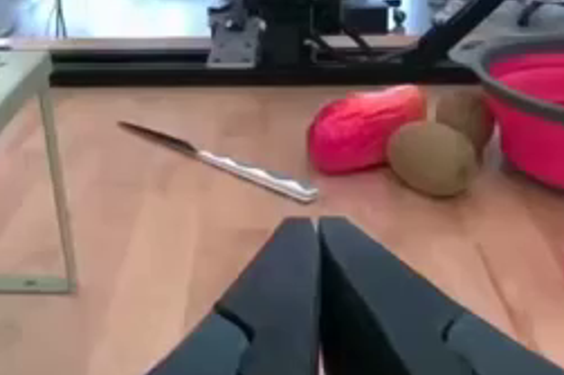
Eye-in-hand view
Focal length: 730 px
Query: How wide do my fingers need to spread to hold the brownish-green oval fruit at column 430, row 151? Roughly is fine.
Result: roughly 7 centimetres
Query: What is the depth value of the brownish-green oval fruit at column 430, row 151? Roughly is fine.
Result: roughly 54 centimetres
